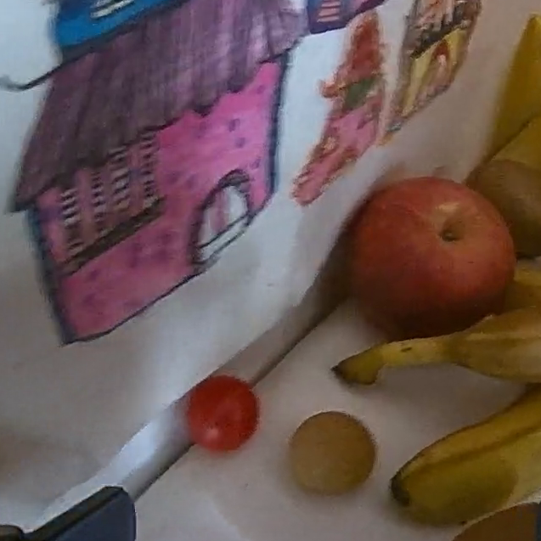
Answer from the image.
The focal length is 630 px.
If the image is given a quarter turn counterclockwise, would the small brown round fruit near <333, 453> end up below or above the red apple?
below
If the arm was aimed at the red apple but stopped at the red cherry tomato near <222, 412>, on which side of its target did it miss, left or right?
left
